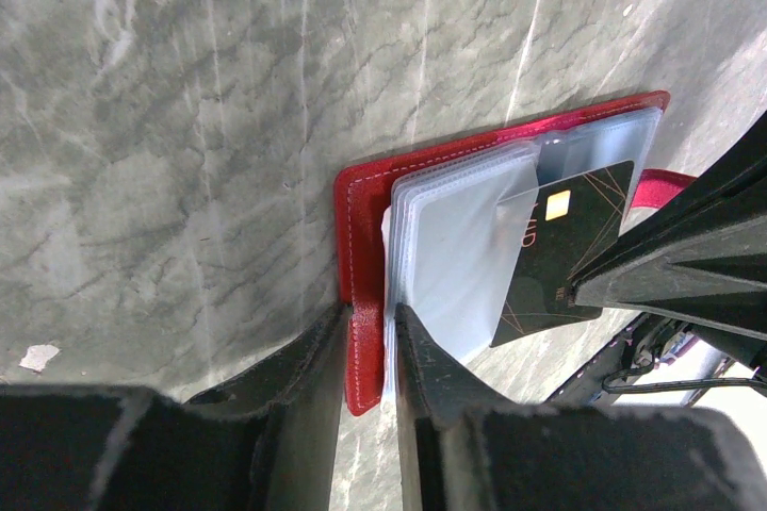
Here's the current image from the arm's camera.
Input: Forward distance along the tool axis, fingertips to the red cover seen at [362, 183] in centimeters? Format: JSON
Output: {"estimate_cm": 1.4}
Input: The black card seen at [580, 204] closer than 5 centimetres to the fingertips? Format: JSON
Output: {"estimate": false}
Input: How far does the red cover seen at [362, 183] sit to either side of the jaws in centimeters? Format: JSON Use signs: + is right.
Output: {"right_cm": -0.1}
